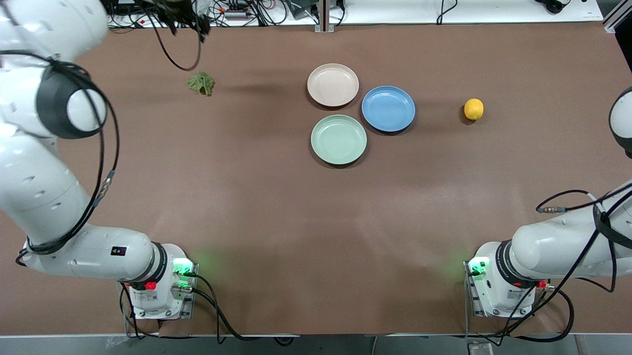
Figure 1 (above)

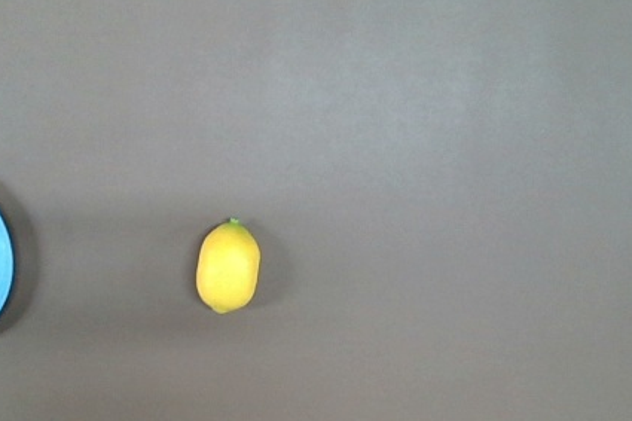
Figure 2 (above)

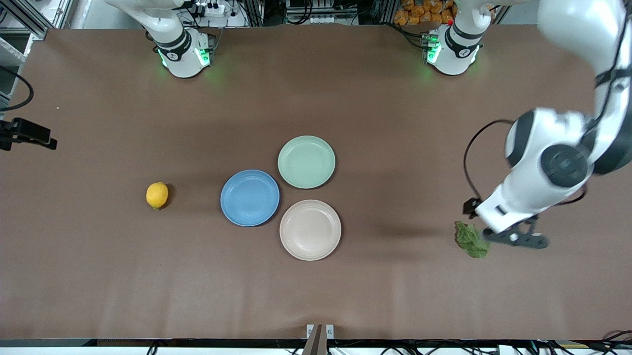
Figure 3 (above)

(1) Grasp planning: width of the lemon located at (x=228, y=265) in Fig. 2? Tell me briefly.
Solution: Just about 0.061 m.
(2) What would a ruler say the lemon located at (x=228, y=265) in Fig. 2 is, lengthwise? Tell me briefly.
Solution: close to 0.093 m
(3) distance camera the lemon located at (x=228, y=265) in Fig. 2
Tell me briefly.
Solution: Roughly 0.538 m.
